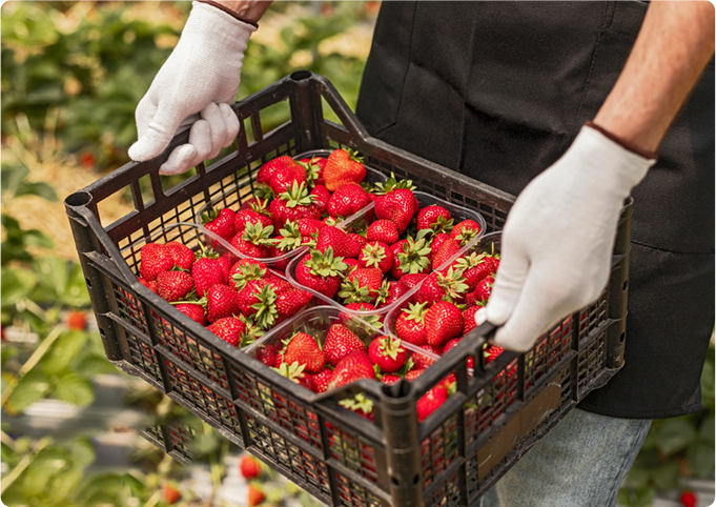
**Question:** Which one is more in the foreground, the strawberry near x=396, y=202 or the white glove near x=561, y=238?
**Answer:** the white glove

**Question:** From the camera, how far is the green leaf near x=63, y=351 (cm)?
**Answer:** 136.4 centimetres

**Question:** Please compare the pile of strawberries near x=383, y=249 and point x=605, y=230 and say which is nearer to the camera.
**Answer:** point x=605, y=230

**Question:** What distance is point x=536, y=297 from the camera at (cm)?
**Answer:** 78.1 centimetres

